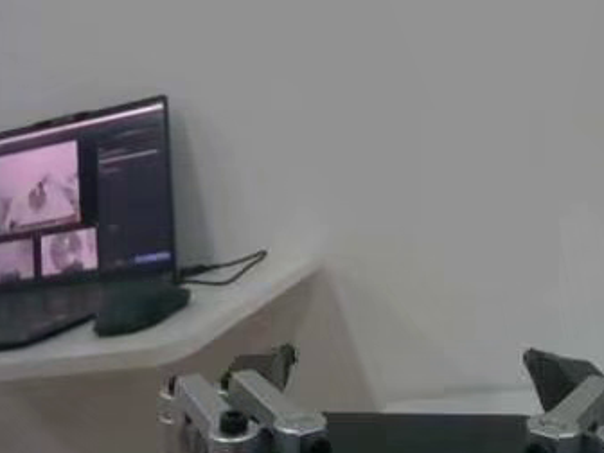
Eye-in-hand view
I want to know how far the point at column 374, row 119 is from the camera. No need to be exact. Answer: About 77 cm
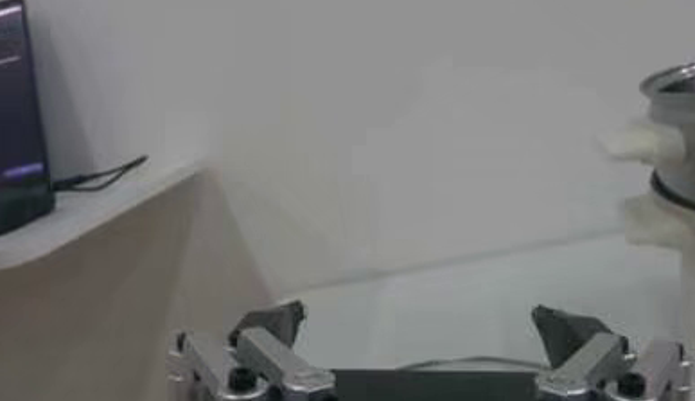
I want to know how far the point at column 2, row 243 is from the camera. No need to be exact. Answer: About 53 cm
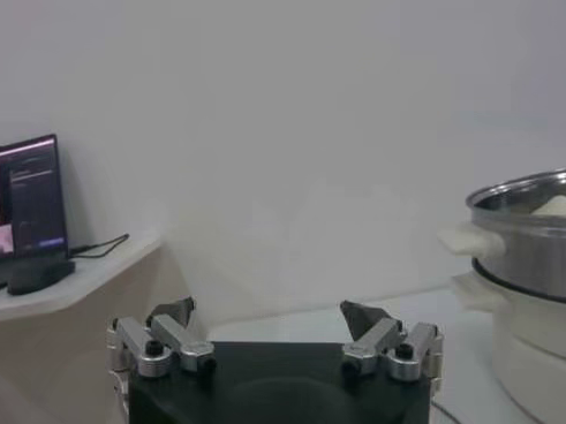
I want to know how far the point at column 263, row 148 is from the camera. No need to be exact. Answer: About 75 cm
